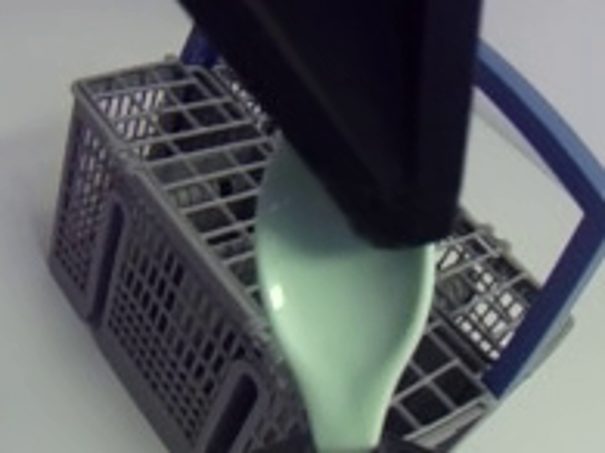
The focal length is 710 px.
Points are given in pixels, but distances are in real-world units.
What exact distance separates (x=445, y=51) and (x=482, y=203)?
552 mm

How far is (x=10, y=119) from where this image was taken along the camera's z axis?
1.510 ft

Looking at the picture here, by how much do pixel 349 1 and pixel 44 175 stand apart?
0.404m

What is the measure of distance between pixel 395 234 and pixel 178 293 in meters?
0.208

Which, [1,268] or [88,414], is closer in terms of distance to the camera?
[88,414]

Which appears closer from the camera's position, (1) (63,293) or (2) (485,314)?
(2) (485,314)

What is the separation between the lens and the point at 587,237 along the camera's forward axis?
0.219 meters

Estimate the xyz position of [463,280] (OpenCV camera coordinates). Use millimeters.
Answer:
(71, 24, 304)

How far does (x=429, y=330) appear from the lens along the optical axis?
269mm

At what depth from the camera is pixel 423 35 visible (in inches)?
2.63

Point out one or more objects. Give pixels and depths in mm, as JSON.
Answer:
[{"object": "pale green spoon", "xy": [342, 314], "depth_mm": 98}]

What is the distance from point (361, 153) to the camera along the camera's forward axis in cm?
7.5

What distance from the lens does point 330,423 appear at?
0.316 ft

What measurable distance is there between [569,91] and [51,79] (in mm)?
492

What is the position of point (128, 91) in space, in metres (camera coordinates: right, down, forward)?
(-0.080, -0.062, 0.315)

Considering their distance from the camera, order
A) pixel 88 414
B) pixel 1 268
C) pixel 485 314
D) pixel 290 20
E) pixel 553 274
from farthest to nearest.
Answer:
pixel 1 268
pixel 88 414
pixel 485 314
pixel 553 274
pixel 290 20

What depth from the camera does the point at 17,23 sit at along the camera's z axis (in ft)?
1.820

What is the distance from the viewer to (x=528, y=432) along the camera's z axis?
0.416 meters
